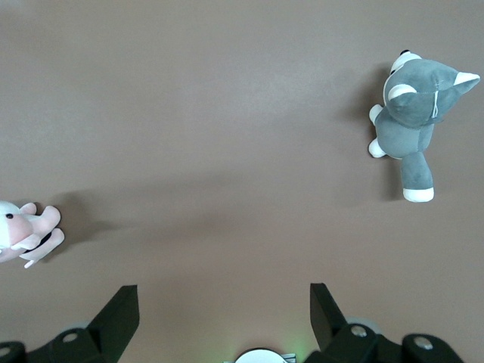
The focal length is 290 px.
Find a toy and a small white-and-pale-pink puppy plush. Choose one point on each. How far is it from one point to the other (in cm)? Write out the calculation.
Toy: pixel (422, 88), depth ≈ 46.7 cm
Small white-and-pale-pink puppy plush: pixel (24, 230), depth ≈ 55.0 cm
Gap across the image ≈ 74.4 cm
Depth gap = 55.0 - 46.7 = 8.3 cm
Straight-line distance = √(gap across the image² + depth gap²) = √(74.4² + 8.3²) = 74.9 cm
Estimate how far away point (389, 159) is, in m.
0.641
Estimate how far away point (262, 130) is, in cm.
63.1
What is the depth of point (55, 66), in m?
0.604
